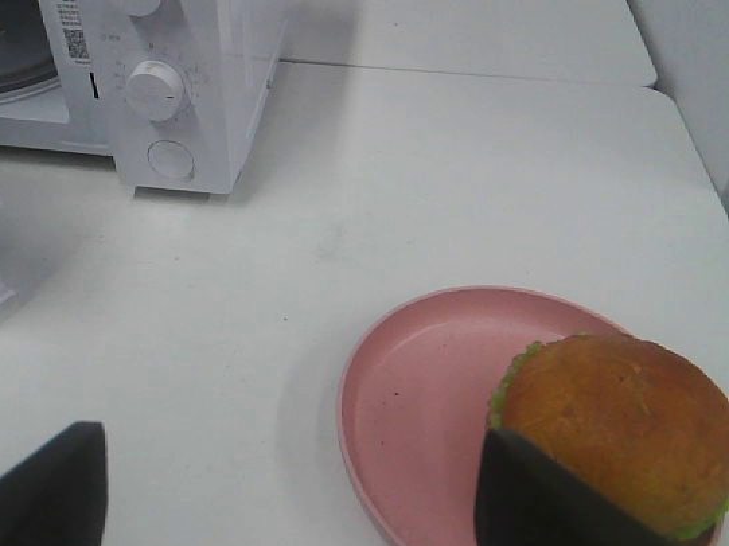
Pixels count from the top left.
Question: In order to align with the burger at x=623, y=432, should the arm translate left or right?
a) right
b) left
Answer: a) right

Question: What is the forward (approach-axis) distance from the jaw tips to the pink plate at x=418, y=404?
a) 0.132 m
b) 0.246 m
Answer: b) 0.246 m

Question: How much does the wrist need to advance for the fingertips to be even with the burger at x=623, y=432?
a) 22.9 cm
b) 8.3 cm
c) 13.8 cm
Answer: c) 13.8 cm

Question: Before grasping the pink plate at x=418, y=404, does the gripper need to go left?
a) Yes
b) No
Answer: b) No

